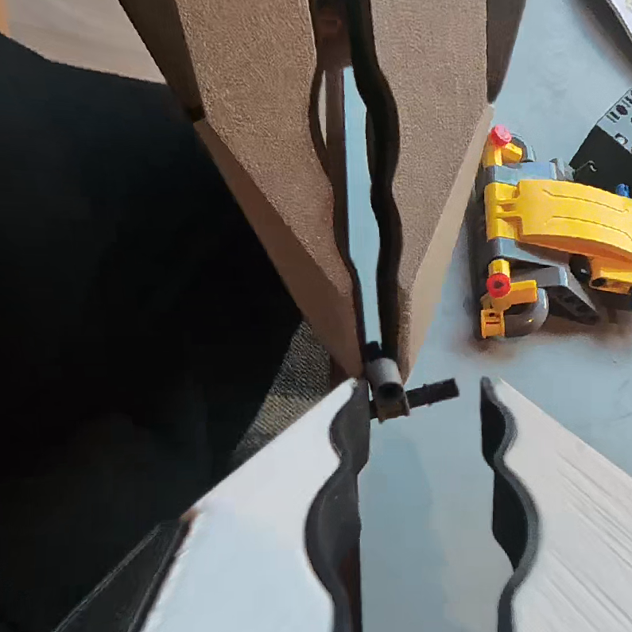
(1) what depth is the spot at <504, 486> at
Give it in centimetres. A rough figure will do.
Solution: 10 centimetres.
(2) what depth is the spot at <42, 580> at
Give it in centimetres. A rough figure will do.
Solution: 29 centimetres.
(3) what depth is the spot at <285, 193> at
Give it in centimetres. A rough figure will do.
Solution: 14 centimetres.
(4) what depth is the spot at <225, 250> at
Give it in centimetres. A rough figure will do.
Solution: 40 centimetres.
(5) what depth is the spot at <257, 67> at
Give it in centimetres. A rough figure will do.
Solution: 14 centimetres.
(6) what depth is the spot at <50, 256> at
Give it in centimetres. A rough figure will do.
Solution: 35 centimetres.
